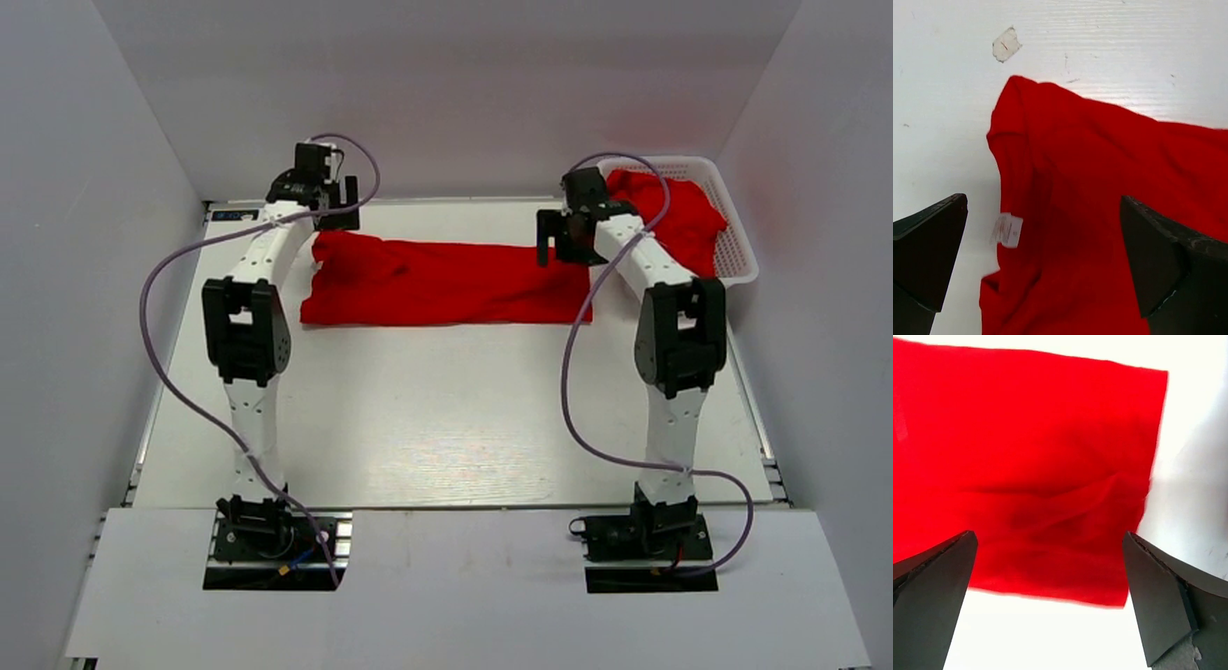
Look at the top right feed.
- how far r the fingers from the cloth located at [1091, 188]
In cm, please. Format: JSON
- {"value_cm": 11.3}
